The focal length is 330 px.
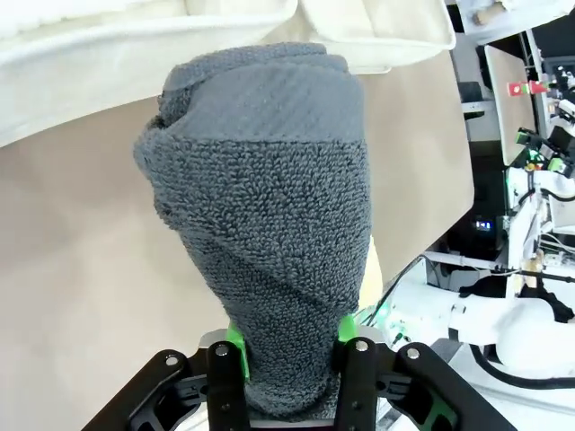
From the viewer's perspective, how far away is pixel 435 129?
0.574 m

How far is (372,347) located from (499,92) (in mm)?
1651

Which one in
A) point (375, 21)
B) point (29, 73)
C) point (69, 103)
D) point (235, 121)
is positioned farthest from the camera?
point (375, 21)

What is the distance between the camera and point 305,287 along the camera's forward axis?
0.310ft

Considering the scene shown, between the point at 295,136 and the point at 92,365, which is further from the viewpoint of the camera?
the point at 92,365

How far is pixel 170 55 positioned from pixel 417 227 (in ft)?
1.599

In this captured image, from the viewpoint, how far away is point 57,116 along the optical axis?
0.206 m

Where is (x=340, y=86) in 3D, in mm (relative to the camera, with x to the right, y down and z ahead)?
(15, -37, 84)

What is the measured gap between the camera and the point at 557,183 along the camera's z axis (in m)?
1.181

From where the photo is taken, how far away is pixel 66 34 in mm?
105

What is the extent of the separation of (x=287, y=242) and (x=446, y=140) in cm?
64.0

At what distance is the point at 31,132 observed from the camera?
198mm

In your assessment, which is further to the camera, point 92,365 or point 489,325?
point 489,325

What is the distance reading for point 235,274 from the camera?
94 millimetres

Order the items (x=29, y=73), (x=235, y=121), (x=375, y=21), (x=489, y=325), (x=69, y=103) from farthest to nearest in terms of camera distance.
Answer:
(x=489, y=325)
(x=375, y=21)
(x=69, y=103)
(x=29, y=73)
(x=235, y=121)

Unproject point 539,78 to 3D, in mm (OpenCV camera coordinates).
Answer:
(2735, -1543, 2510)

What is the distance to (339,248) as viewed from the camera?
0.309 ft

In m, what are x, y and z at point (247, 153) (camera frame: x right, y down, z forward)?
(-0.010, -0.016, 0.079)

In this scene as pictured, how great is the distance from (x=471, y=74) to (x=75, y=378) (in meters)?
3.287

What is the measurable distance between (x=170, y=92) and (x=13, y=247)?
225 millimetres

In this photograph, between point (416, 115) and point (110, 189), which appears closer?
point (110, 189)

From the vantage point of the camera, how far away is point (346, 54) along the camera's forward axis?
0.946 ft

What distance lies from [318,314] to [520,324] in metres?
0.613
